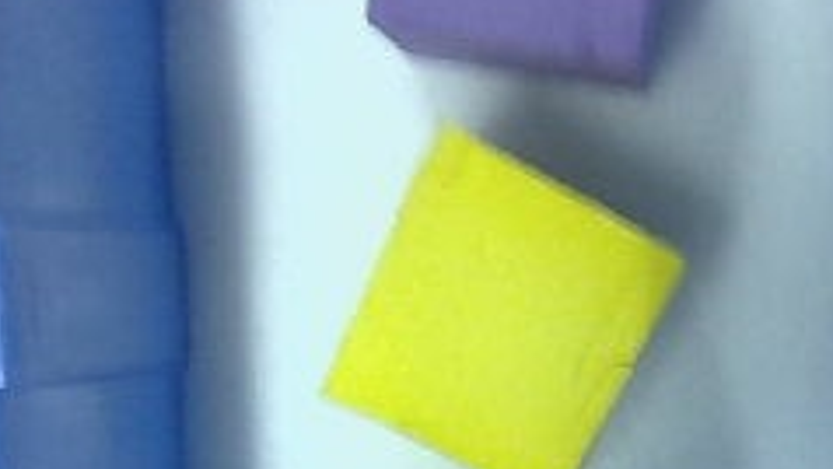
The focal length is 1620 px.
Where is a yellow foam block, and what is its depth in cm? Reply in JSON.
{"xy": [516, 299], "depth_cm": 33.7}
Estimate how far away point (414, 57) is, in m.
0.392
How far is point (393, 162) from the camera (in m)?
0.397
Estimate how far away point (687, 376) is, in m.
0.401
